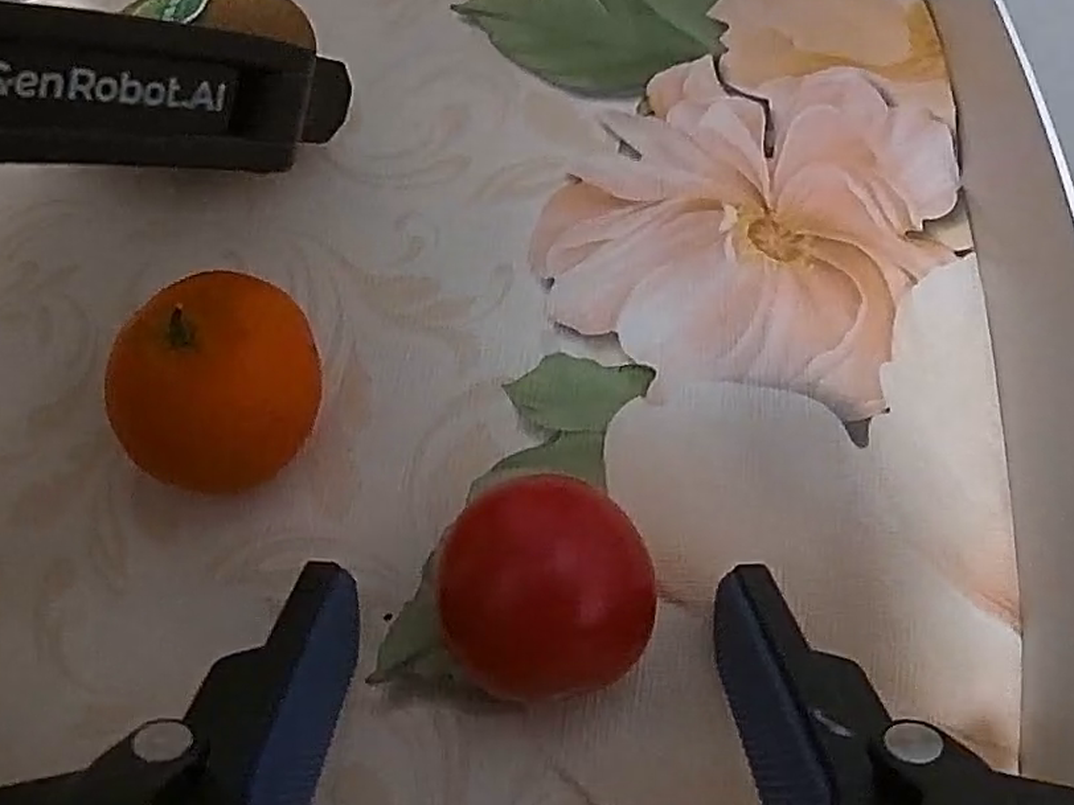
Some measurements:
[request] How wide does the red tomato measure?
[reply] approx. 0.030 meters
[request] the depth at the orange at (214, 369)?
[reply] approx. 0.120 meters
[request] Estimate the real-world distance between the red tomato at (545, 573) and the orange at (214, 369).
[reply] approx. 0.060 meters
